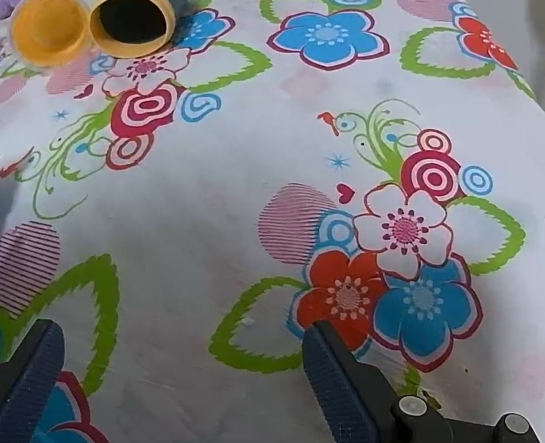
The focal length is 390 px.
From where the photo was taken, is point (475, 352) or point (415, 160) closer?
point (475, 352)

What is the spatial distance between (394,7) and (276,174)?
19.1 cm

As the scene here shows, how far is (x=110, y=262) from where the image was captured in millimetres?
161

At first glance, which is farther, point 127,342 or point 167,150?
point 167,150

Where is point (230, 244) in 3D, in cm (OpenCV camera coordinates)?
(-1.7, 0.9, 15.8)

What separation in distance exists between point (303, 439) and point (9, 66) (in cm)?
44.1

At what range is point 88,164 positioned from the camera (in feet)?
0.665

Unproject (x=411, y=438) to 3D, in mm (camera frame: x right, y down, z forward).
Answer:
(31, 43, 68)

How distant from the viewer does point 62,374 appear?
13.1 centimetres

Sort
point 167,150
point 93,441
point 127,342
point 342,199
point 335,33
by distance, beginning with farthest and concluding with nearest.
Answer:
point 335,33, point 167,150, point 342,199, point 127,342, point 93,441

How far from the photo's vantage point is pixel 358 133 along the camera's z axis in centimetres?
18.5

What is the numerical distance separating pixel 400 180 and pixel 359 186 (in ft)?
0.063

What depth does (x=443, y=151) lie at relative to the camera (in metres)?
0.171

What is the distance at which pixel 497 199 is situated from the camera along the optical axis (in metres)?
0.152

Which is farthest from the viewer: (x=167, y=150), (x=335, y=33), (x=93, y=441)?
(x=335, y=33)

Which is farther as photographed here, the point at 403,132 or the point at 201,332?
the point at 403,132

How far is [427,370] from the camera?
0.387 feet

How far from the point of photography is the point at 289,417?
4.56 inches

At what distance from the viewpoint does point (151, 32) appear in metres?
0.283

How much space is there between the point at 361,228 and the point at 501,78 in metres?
0.144

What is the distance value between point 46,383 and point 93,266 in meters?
0.080

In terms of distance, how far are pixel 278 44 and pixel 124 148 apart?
12.4cm

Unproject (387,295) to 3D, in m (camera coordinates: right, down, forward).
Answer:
(0.042, 0.026, 0.136)
